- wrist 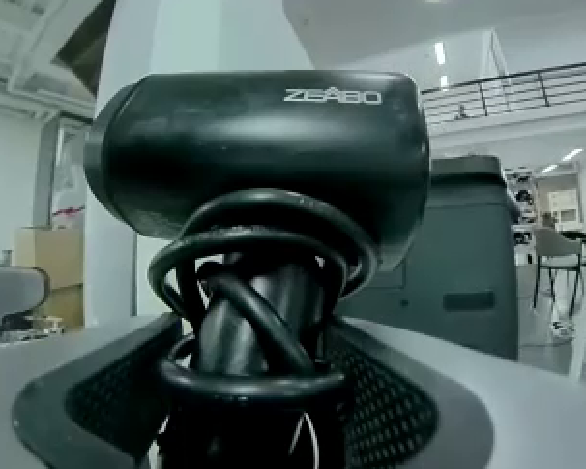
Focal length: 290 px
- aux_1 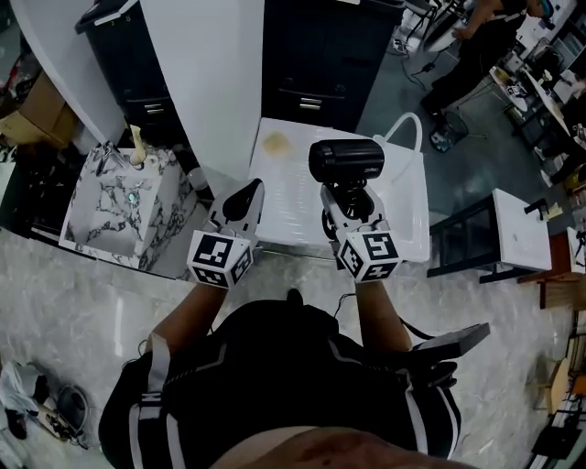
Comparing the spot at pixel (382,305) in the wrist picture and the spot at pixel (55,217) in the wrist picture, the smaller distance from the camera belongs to the spot at pixel (382,305) in the wrist picture.
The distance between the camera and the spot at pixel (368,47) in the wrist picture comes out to 571 cm.
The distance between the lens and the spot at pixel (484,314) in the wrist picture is 63 cm.
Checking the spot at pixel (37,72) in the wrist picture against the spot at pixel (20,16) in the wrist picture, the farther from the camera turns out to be the spot at pixel (37,72) in the wrist picture.
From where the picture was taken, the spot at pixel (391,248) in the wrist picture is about 12 cm away.
